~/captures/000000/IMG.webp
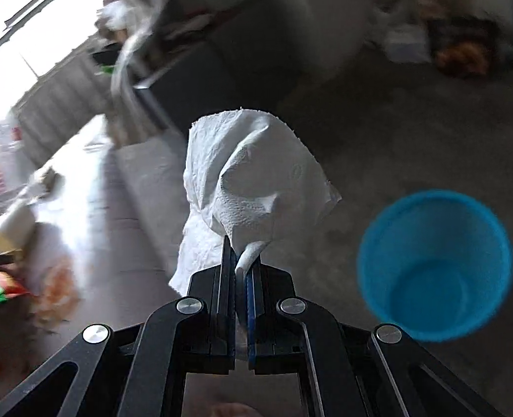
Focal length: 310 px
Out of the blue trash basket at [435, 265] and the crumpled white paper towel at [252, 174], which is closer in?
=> crumpled white paper towel
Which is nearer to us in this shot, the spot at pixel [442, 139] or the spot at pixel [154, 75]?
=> spot at pixel [442, 139]
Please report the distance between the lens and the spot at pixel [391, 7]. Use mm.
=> 1044
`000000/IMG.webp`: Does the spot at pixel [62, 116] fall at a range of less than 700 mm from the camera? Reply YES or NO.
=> NO
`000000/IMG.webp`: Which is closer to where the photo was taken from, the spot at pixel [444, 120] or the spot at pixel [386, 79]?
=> spot at pixel [444, 120]
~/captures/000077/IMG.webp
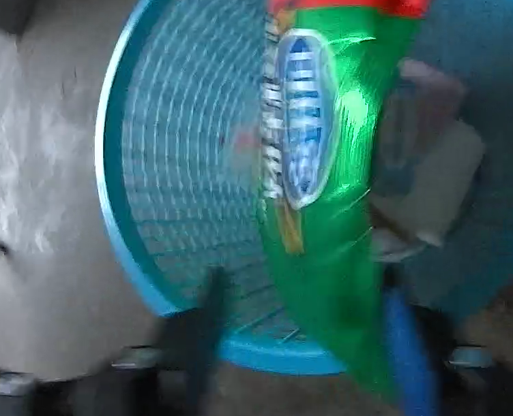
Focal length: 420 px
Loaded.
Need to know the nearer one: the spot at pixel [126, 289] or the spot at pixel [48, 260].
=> spot at pixel [126, 289]
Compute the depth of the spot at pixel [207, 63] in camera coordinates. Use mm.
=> 256
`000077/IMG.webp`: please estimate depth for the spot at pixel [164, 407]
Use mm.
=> 72
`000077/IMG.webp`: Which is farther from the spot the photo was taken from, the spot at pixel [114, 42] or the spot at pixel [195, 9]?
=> spot at pixel [114, 42]
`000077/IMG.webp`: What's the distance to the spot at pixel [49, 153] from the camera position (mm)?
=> 671
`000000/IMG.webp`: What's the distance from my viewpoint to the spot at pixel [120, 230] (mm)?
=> 344
